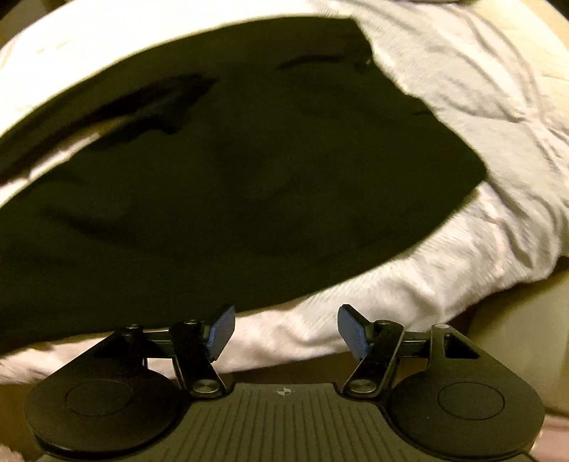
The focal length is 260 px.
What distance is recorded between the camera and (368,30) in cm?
35.1

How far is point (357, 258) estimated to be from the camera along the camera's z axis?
22.9cm

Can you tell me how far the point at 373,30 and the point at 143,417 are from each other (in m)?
0.578

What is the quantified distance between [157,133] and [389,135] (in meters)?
0.267

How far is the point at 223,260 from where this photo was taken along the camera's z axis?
228 millimetres

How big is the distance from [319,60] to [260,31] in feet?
0.392

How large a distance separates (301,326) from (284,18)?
0.479 meters

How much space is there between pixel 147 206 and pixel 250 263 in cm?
11.7

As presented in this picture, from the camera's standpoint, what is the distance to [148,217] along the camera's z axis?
0.231 metres

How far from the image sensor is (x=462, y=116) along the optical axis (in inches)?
11.40

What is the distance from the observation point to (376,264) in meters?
0.228

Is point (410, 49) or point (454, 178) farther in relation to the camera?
point (410, 49)

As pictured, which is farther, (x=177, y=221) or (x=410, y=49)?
(x=410, y=49)

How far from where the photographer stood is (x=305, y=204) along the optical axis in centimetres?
24.0

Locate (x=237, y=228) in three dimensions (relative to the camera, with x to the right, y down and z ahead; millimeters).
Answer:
(-35, -12, 235)

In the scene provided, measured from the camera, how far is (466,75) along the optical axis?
0.332 meters

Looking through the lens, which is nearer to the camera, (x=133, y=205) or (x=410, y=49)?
(x=133, y=205)

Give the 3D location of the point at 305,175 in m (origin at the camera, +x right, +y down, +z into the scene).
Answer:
(0.028, -0.064, 0.247)

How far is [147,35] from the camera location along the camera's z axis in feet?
1.133

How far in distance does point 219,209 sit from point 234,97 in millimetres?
144

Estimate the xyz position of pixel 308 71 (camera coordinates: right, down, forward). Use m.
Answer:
(0.044, -0.226, 0.294)
